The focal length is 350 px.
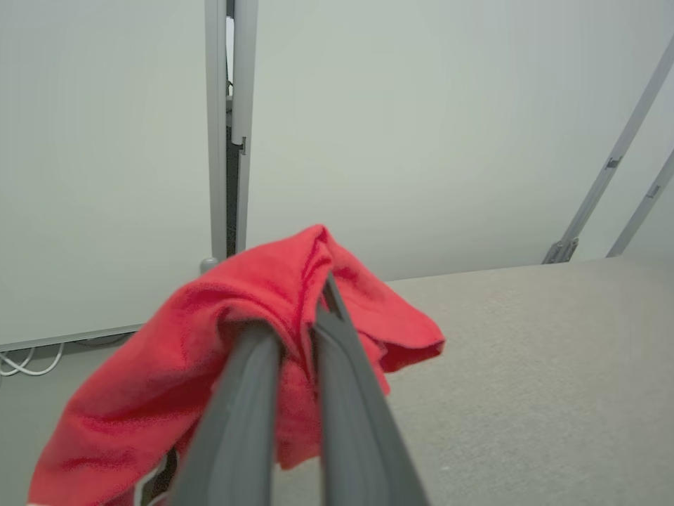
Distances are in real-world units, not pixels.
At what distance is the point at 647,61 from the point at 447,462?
1082 millimetres

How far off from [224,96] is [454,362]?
1.715 feet

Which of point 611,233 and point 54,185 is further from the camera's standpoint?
point 611,233

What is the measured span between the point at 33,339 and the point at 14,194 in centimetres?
32.9

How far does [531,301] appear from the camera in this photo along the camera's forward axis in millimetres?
560

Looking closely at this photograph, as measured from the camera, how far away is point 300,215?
74.1 centimetres

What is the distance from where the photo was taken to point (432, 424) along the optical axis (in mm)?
340

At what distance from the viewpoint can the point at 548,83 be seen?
79.1 cm

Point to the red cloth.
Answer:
(276,310)

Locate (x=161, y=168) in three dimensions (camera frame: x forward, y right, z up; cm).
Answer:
(56.6, -30.5, 14.7)

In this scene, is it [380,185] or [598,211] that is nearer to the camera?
[380,185]

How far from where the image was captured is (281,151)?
2.102 feet

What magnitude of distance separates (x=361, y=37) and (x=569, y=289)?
0.56 m

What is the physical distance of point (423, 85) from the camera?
2.213ft

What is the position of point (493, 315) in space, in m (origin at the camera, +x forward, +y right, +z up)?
(0.511, 0.220, -0.090)

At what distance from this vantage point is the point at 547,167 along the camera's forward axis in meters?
0.95

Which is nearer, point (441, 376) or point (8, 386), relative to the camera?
point (441, 376)

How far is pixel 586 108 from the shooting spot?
2.882 feet
